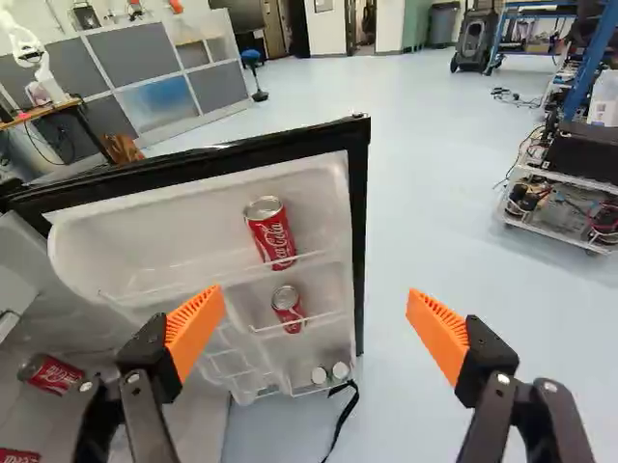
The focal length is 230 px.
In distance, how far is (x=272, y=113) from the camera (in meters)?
3.411

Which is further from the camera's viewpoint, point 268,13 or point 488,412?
point 268,13

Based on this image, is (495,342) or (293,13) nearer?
(495,342)

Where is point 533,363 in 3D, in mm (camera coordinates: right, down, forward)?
(716, 409, 749)

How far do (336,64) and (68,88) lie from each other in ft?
17.900

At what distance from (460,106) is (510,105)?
0.497m

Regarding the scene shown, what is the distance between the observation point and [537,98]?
2494 mm

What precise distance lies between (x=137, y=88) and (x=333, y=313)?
371.7 centimetres

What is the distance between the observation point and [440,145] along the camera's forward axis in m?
1.990

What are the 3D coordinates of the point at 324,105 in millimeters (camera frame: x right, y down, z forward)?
(97, -1957, 3341)

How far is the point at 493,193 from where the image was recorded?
4.686 ft

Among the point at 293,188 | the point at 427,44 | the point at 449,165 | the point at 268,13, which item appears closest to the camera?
the point at 293,188

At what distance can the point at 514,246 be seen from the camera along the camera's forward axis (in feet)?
3.646

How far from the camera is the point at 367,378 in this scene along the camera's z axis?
77.2 cm

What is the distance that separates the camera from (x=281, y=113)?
3.353 meters

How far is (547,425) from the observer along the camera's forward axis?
0.085 m

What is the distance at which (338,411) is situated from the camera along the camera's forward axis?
27.88 inches

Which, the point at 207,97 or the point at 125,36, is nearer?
the point at 125,36

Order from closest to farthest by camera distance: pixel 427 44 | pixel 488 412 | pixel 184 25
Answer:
pixel 488 412, pixel 184 25, pixel 427 44

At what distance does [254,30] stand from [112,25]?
5.933m

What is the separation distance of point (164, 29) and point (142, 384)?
411.2 cm

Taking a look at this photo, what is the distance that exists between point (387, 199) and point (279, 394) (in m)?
1.243

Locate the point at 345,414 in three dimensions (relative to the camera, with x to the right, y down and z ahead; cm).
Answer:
(8.2, 53.3, 70.1)
